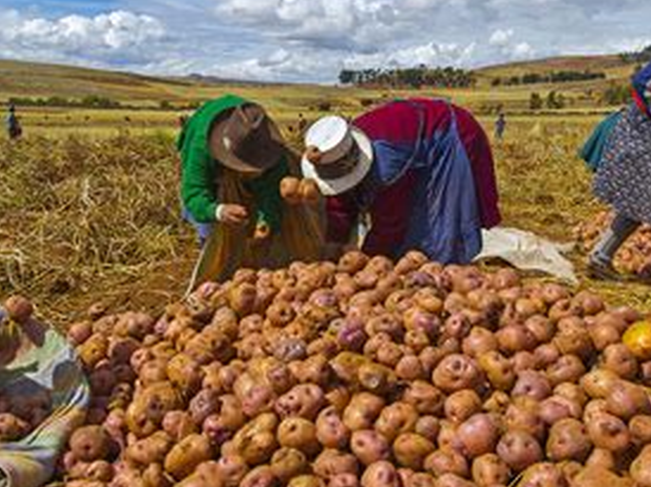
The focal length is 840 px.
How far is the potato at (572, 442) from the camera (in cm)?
264.3
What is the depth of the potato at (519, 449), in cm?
262.1
